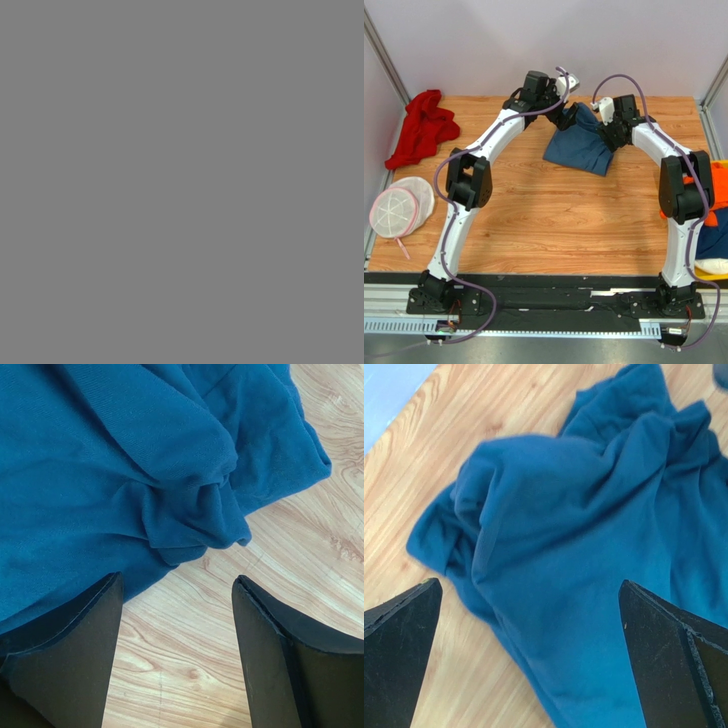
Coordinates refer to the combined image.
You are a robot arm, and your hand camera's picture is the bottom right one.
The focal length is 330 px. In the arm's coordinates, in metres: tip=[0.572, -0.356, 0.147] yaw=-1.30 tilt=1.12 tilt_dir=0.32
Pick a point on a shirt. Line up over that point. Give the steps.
Shirt: at (598, 538)
Spot straight below the gripper: (539, 603)
Offset right in the picture ≈ 0.040 m
Offset up in the picture ≈ 0.045 m
Picture right, in the arm's axes = (cos(yaw), sin(yaw)) = (cos(-1.30), sin(-1.30)) = (0.267, -0.964)
Picture up, in the arm's axes = (-sin(yaw), cos(yaw)) = (0.964, 0.267)
Move = offset right * picture right + offset up * picture up = 0.040 * (0.267, -0.964) + 0.045 * (0.964, 0.267) = (0.054, -0.027) m
Target = tip + move = (0.572, -0.356) + (0.054, -0.027) = (0.626, -0.383) m
Length of the move = sqrt(0.054^2 + (-0.027)^2) = 0.060 m
Lined up to begin with (within 0.02 m)? 0.060 >= 0.02, so no
